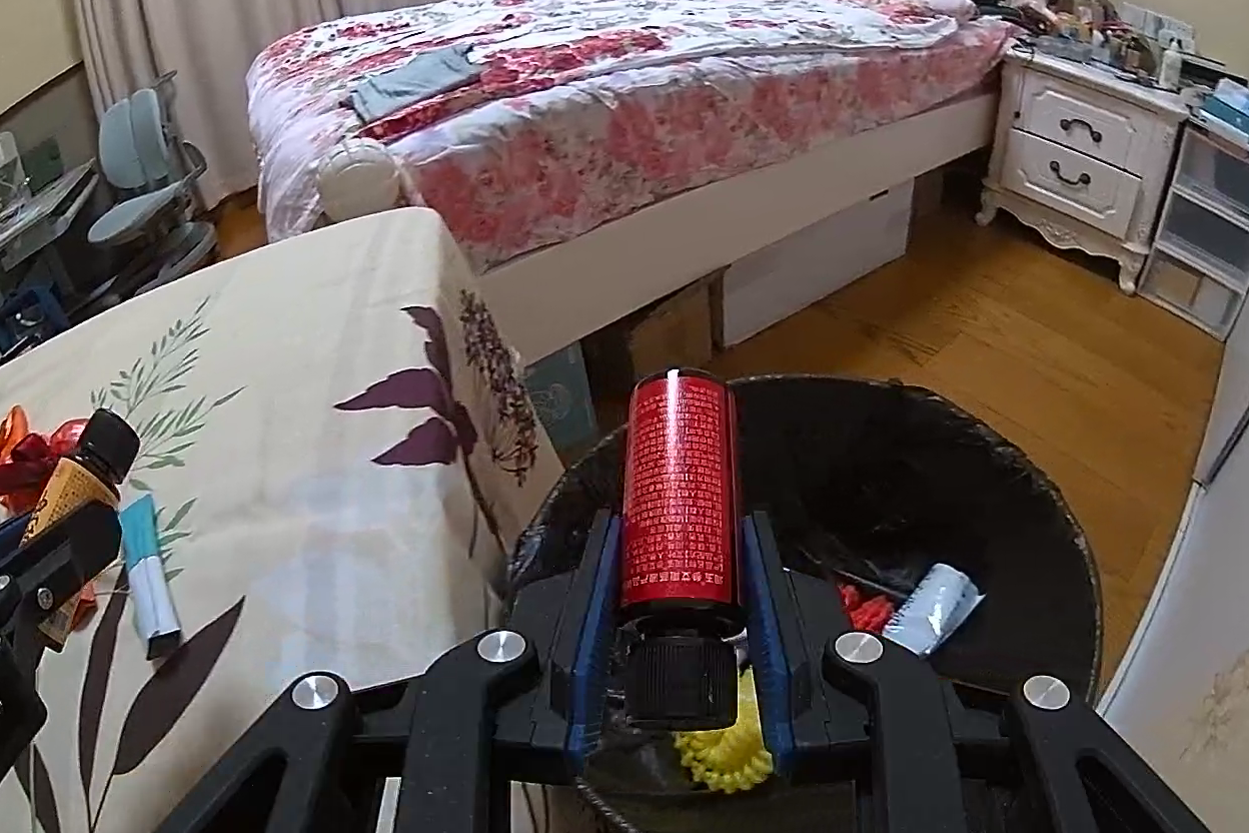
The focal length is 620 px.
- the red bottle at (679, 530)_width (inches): 0.8
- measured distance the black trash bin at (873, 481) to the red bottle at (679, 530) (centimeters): 28.8
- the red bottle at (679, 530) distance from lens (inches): 4.2
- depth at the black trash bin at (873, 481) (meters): 0.368
